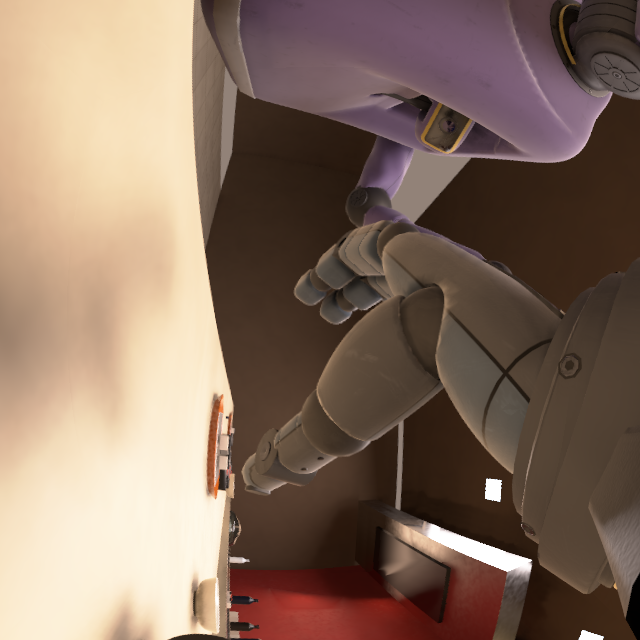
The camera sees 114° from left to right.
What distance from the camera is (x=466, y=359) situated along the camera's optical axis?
56 mm

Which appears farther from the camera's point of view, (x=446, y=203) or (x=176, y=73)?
(x=446, y=203)

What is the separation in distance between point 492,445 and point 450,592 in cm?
333.7

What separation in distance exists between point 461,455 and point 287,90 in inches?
166.37

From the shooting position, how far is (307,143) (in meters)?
6.268

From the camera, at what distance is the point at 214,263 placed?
5.585 m

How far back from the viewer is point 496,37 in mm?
168

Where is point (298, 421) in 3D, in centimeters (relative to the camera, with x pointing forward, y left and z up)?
(9.6, 0.7, -3.1)

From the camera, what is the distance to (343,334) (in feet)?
19.010

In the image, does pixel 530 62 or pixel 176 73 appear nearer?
pixel 176 73

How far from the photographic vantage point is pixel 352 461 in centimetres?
511.9

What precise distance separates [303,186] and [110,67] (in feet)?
23.493

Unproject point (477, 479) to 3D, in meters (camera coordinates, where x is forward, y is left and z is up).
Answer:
(3.184, -1.865, -1.889)

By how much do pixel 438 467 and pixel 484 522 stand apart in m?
1.181

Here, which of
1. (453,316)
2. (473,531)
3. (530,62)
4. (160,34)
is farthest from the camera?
(473,531)

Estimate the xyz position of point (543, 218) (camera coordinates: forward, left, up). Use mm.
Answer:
(2703, -2344, 1065)

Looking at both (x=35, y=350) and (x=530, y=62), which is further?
(x=530, y=62)

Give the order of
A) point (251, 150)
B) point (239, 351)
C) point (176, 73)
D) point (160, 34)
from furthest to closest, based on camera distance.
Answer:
point (251, 150) → point (239, 351) → point (176, 73) → point (160, 34)

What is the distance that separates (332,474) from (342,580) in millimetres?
1816

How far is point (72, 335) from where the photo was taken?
8.4cm

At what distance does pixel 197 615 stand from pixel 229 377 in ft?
16.257

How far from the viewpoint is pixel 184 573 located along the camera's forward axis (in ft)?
0.926

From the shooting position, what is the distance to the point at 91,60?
5.3 centimetres
